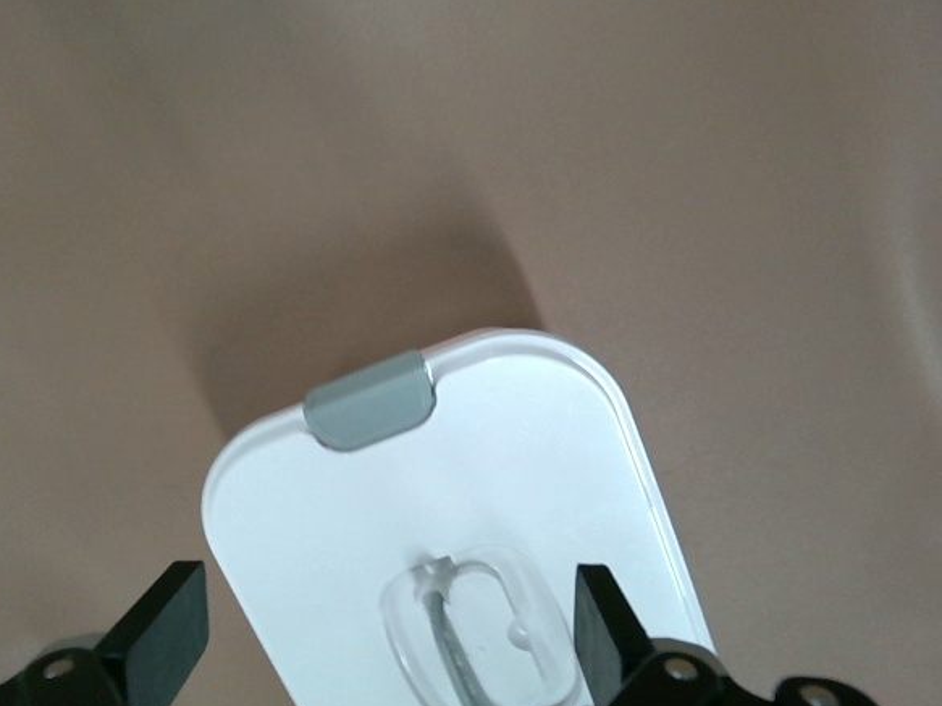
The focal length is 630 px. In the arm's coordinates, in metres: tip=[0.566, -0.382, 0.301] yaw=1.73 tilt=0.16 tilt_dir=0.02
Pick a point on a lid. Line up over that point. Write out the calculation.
Lid: pixel (401, 522)
Spot straight below the gripper: (415, 413)
Error right in the image ~ -0.008 m
Error up in the image ~ -0.064 m
Image right, in the arm's axes = (cos(yaw), sin(yaw)) = (cos(1.73), sin(1.73)) = (-0.159, 0.987)
Image up, in the arm's axes = (-sin(yaw), cos(yaw)) = (-0.987, -0.159)
Move = error right * image right + error up * image up = -0.008 * (-0.159, 0.987) + (-0.064) * (-0.987, -0.159) = (0.064, 0.002) m
Goal = tip + move = (0.566, -0.382) + (0.064, 0.002) = (0.630, -0.380) m
Length of the move = sqrt(0.064**2 + 0.002**2) = 0.064 m
Lined up to begin with (within 0.02 m)? 0.064 >= 0.02, so no
